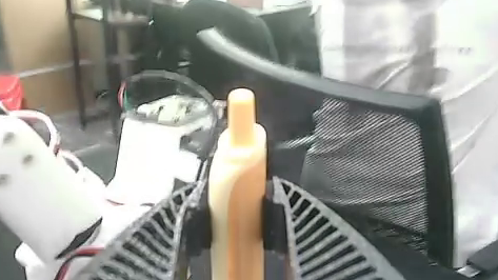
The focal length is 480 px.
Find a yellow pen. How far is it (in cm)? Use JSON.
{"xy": [239, 167], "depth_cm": 11.9}
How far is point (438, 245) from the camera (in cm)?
62.4
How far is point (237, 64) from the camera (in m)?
0.684
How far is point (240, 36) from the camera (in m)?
1.213
